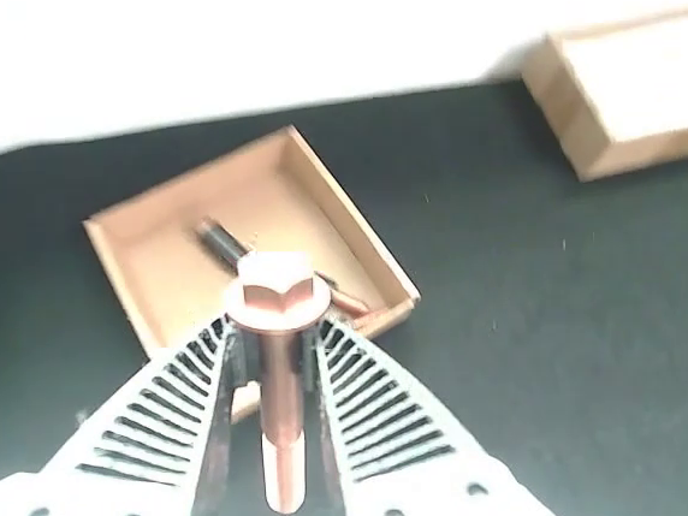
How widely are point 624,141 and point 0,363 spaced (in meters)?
0.512

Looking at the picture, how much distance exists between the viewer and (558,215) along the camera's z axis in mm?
455

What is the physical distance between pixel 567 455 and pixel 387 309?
150mm

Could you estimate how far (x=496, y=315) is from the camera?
0.405m

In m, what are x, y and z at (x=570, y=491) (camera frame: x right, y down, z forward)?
(0.139, 0.143, 0.338)

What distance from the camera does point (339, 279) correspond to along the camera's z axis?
421 mm

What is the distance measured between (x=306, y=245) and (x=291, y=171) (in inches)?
3.17

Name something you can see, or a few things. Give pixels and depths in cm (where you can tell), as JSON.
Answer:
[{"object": "copper bolt", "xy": [271, 377]}, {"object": "open cardboard box", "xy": [345, 232], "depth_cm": 43.9}]

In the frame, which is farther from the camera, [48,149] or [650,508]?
[48,149]

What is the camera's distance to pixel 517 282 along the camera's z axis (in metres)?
0.421

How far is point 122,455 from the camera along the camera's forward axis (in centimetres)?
8.7

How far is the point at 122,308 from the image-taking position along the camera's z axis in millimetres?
411

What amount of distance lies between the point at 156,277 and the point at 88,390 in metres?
0.095

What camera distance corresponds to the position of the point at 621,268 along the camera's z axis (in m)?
0.426

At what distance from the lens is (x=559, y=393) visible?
37.2 cm

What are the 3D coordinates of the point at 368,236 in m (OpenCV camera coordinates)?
(0.019, -0.017, 0.412)

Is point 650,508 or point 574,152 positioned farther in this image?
point 574,152
